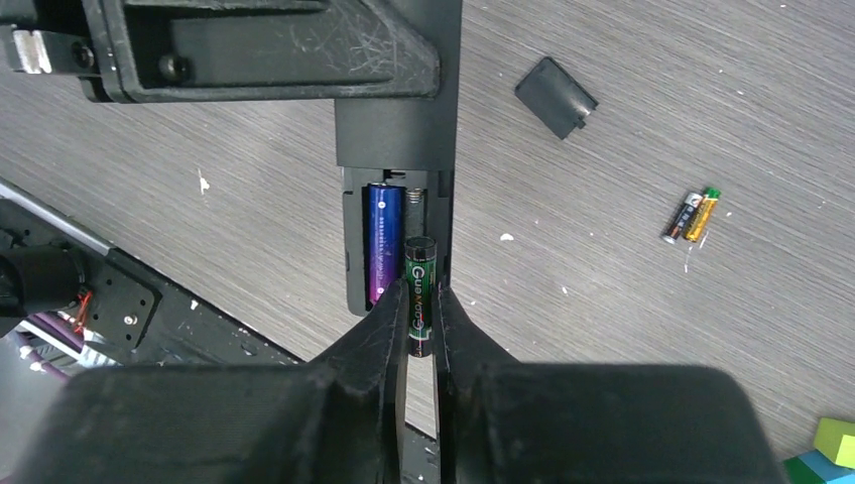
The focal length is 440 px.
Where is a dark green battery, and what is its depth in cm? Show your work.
Pixel: (419, 246)
Endpoints: (420, 236), (420, 357)
Apparent span = 357 - 236 = 121 px
Physical span ~ 4.1 cm
Depth = focal length * physical span / apparent span = 440 * 4.1 / 121 = 14.9 cm
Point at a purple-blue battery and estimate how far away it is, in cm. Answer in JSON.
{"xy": [384, 196], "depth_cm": 14.1}
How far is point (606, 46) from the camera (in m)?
0.335
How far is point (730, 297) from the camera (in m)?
0.343
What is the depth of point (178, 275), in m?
0.419
